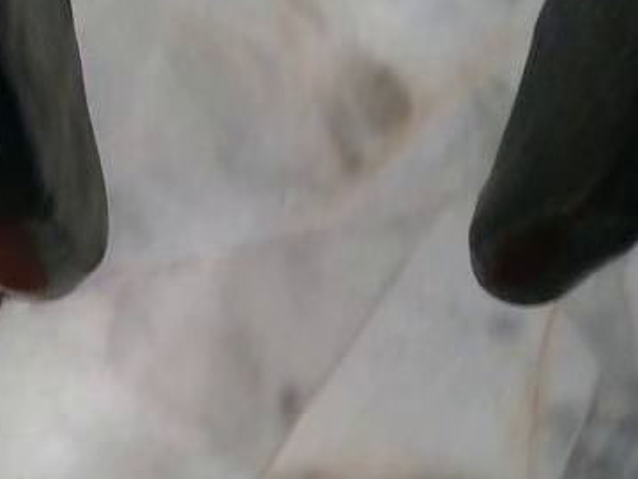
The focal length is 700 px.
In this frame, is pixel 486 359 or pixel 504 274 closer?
pixel 504 274

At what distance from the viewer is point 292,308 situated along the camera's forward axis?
0.63 meters

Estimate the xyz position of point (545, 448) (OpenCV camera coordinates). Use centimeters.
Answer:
(21.2, 19.8, 67.6)

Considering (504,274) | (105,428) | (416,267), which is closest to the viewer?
(504,274)

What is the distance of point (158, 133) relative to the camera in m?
0.62

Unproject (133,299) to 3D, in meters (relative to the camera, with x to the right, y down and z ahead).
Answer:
(-0.160, 0.052, 0.587)

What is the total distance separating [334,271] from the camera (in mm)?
643

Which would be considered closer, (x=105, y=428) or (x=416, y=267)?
(x=105, y=428)

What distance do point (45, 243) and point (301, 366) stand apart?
0.56m

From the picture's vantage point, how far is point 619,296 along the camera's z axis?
2.382ft

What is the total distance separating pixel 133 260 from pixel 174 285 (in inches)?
1.63

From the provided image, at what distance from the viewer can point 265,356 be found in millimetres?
613

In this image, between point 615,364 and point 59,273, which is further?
point 615,364

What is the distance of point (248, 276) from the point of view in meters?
0.62

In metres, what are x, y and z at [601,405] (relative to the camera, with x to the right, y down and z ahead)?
(0.272, 0.162, 0.704)

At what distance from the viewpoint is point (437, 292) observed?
0.67 m

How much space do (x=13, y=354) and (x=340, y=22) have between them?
1.407 ft

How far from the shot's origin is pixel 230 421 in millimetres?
595

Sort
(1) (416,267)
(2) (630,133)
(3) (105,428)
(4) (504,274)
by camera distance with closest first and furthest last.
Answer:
1. (2) (630,133)
2. (4) (504,274)
3. (3) (105,428)
4. (1) (416,267)

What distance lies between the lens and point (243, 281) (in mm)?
617

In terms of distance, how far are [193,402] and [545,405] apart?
33.5 cm

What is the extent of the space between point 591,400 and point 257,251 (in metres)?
0.36

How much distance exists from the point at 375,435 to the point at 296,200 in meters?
0.22
